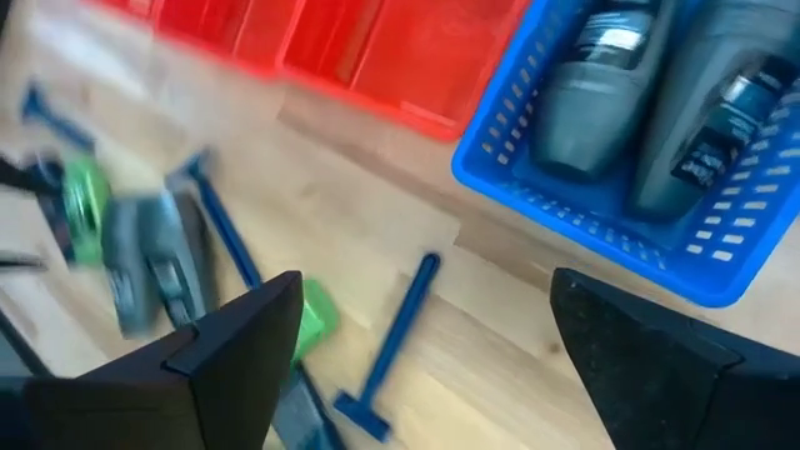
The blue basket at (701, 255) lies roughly 128mm from the fingertips.
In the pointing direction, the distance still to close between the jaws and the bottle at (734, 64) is 65mm.
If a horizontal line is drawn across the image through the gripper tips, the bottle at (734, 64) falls above it.
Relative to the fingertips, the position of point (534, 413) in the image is lower.
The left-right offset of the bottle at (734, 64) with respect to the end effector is 114mm to the right.
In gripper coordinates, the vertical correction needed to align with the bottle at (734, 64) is 58mm up.
